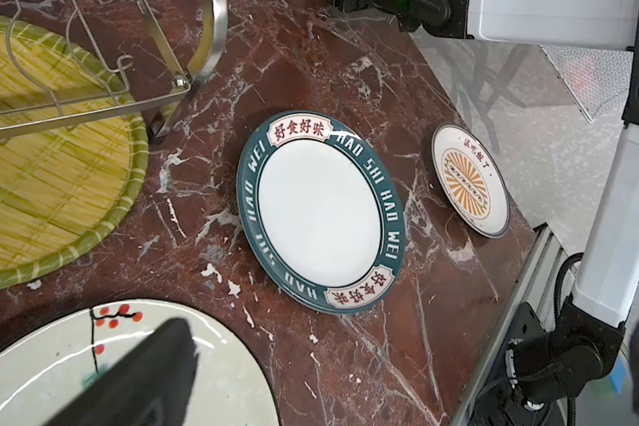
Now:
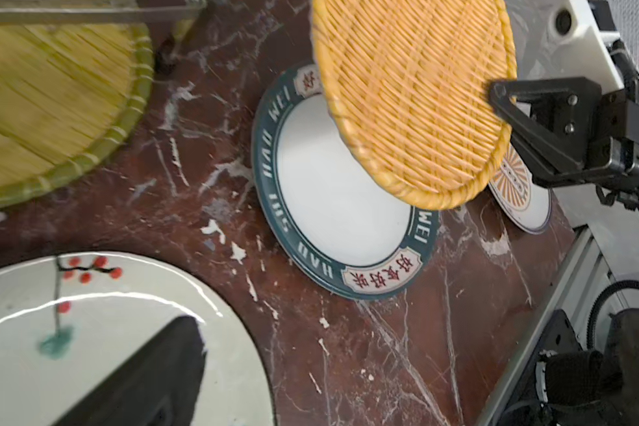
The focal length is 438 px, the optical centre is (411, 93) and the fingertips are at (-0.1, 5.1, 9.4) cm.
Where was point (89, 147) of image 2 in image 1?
[104, 216]
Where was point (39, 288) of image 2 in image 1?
[79, 336]
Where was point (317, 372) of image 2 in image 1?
[311, 380]
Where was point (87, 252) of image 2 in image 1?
[113, 303]
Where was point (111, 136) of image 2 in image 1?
[121, 205]
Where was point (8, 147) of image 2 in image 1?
[39, 226]
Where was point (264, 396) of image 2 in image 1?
[269, 404]
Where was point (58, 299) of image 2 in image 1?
[94, 343]
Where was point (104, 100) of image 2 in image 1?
[111, 176]
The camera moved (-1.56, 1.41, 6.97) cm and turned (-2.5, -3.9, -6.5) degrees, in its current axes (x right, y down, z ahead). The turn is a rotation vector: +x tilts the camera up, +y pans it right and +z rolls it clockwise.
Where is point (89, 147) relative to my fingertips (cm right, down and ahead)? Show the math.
Same point in image 1: (104, 216)
Lens distortion: small
Corrected for the turn = (104, 216) rotated by (2.5, 3.9, 6.5) degrees = (139, 159)
Shift in x = 139 - 89 = 50 px
Pixels from centre = 139 - 411 = -272 px
Depth = (focal length * move right - pixels from centre * move ahead) / shift = (438 * (-1.56) - (-272) * 6.97) / 50 = (-683.28 - (-1895.84)) / 50 = 1212.56 / 50 = 24.3 cm
Right of the camera: about -17.9 cm
Down from the camera: about 2.8 cm
Offset = (right, down, depth) - fingertips = (-17.9, 2.8, 24.3) - (-0.1, 5.1, 9.4) = (-17.8, -2.3, 14.9) cm
Would the fingertips close on that exact spot? no
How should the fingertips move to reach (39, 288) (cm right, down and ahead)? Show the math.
Same point in image 1: (79, 336)
Lens distortion: small
Corrected for the turn = (79, 336) rotated by (2.5, 3.9, 6.5) degrees = (108, 266)
Shift in x = 108 - 39 = 69 px
Pixels from centre = 108 - 411 = -303 px
Depth = (focal length * move right - pixels from centre * move ahead) / shift = (438 * (-1.56) - (-303) * 6.97) / 69 = (-683.28 - (-2111.91)) / 69 = 1428.63 / 69 = 20.7 cm
Right of the camera: about -17.7 cm
Down from the camera: about 8.6 cm
Offset = (right, down, depth) - fingertips = (-17.7, 8.6, 20.7) - (-0.1, 5.1, 9.4) = (-17.6, 3.5, 11.3) cm
Would the fingertips close on that exact spot? no
